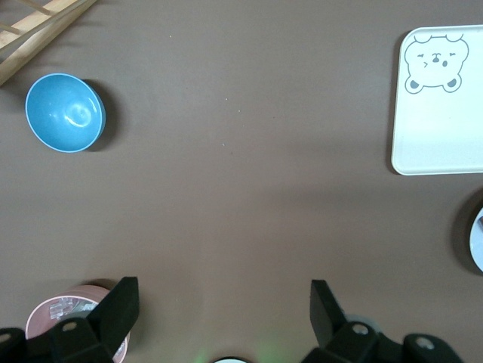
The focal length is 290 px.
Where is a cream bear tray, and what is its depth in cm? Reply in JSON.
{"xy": [438, 119], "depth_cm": 55.5}
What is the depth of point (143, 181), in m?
0.59
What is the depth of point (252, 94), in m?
0.55
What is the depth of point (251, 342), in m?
0.68
